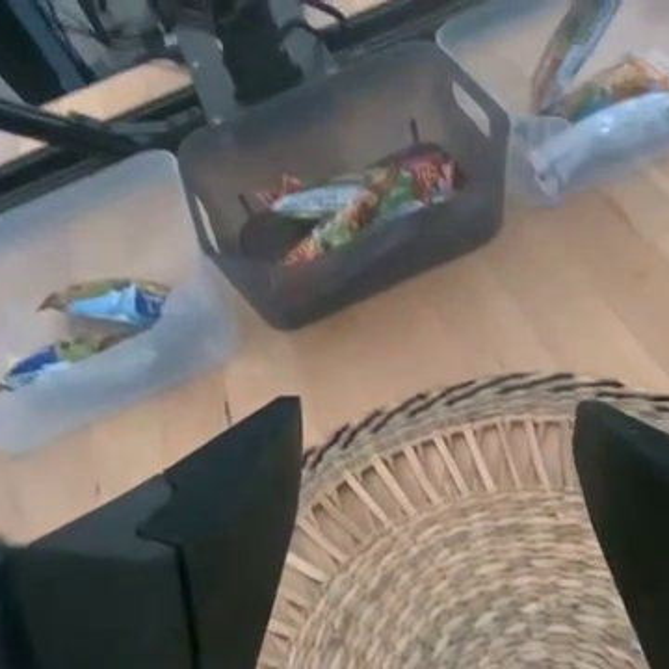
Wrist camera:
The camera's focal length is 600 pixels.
> What's the remaining forward stroke to the grey bin at (341,186) in centimeters? Spell it out.
Twenty-eight centimetres
> What's the planar correction from the current tool axis to the grey bin at (341,186) in centimeters? Spell it out.
Left: four centimetres; up: one centimetre
